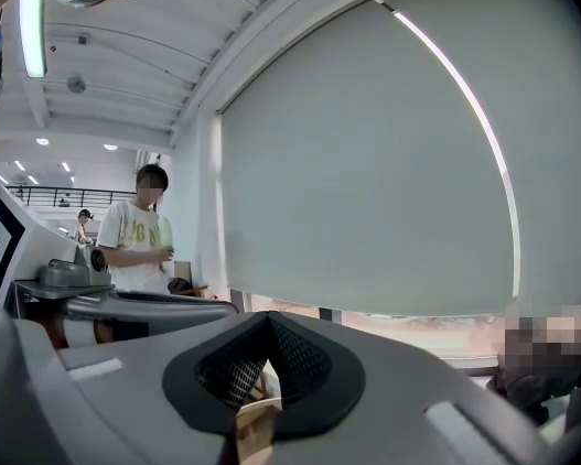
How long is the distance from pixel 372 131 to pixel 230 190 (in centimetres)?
108.6

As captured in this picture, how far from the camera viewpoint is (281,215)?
969mm

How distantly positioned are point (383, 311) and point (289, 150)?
942 mm

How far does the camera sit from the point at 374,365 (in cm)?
5.1

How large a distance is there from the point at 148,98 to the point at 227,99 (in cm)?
102.9

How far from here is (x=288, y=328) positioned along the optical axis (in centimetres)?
8.5

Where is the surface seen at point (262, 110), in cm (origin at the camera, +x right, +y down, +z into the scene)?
(-18.2, -90.0, 105.2)

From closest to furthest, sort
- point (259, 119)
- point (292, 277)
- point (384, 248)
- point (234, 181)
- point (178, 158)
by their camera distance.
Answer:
1. point (384, 248)
2. point (292, 277)
3. point (259, 119)
4. point (234, 181)
5. point (178, 158)

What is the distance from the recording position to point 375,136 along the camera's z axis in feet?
2.09

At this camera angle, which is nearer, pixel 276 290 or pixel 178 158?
pixel 276 290

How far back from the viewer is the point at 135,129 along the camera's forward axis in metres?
1.46

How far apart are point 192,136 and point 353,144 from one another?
159.7cm

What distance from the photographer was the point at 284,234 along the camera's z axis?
0.95 meters

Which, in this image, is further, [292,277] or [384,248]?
[292,277]

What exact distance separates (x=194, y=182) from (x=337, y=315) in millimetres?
1519

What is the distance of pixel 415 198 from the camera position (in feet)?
1.86

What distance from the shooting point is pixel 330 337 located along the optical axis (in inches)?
2.85

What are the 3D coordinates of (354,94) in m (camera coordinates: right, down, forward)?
(0.335, -0.671, 0.665)

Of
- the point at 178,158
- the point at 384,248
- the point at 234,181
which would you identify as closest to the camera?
the point at 384,248

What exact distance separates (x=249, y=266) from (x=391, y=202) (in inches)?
37.25

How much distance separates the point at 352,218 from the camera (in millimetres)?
724

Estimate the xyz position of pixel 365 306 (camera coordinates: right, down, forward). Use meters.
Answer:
(0.332, 0.323, 0.682)

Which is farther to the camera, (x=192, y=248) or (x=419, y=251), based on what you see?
(x=192, y=248)
